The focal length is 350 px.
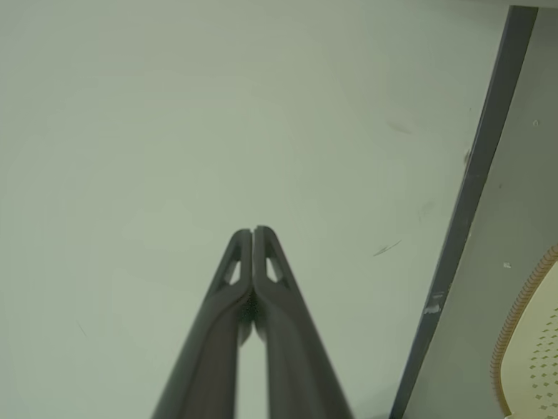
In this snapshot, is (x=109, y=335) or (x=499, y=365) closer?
(x=499, y=365)

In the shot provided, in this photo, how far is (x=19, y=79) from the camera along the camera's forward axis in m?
0.424

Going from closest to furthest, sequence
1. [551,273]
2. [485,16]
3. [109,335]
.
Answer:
[551,273]
[485,16]
[109,335]

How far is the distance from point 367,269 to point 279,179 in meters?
0.282

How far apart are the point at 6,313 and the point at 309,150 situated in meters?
0.618

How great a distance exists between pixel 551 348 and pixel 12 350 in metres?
0.887

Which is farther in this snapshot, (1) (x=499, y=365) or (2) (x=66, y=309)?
(2) (x=66, y=309)

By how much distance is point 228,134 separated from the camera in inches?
21.65

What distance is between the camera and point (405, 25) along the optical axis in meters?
0.519

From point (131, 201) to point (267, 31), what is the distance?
0.319 meters

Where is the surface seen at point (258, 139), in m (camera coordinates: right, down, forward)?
(-0.032, -0.111, 0.567)

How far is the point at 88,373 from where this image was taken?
65.5 centimetres

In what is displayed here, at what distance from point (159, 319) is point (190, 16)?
51.3 centimetres

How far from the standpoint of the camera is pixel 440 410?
0.862m

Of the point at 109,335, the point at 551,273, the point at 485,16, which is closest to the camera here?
the point at 551,273

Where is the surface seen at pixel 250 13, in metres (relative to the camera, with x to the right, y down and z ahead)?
(-0.037, -0.250, 0.463)

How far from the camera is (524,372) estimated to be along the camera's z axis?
48.4 centimetres

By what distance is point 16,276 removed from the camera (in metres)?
0.552

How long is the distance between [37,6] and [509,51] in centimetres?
65.1

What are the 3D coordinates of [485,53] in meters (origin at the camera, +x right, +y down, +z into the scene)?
(0.305, -0.230, 0.570)

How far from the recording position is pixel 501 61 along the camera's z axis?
1.901 feet

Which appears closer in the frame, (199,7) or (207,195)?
(199,7)

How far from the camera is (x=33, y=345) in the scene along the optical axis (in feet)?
2.006
